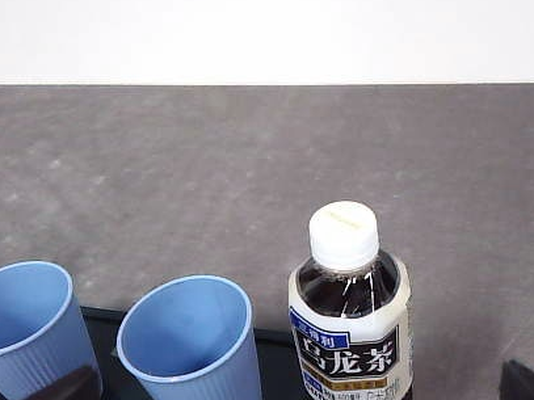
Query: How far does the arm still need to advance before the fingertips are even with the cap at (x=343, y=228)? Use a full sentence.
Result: The fingertips would come level with the cap at (x=343, y=228) after a forward move of 14 cm.
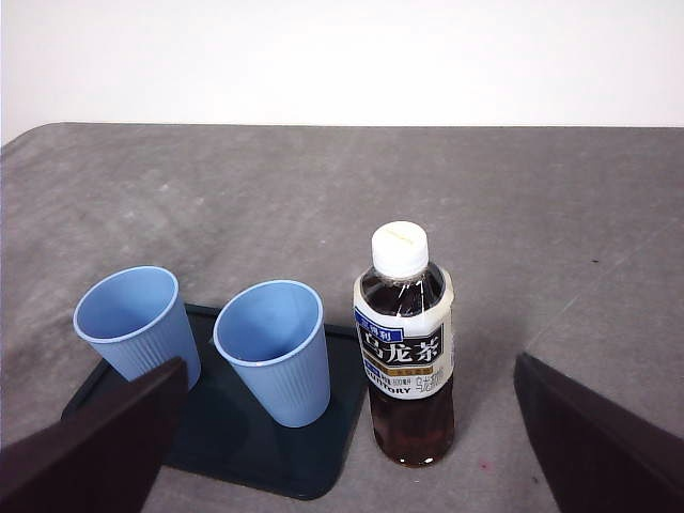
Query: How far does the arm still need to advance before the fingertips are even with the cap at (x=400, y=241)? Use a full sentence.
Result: The fingertips would come level with the cap at (x=400, y=241) after a forward move of 14 cm.
